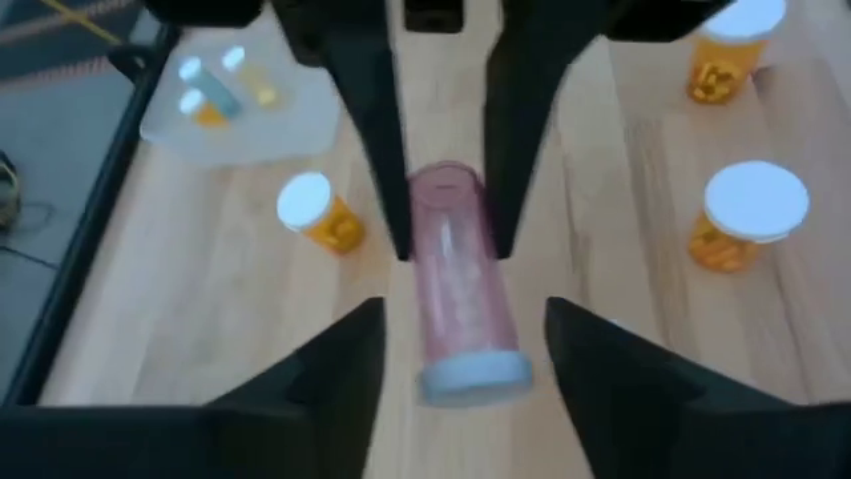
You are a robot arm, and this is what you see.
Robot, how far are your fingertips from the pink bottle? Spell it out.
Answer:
Two centimetres.
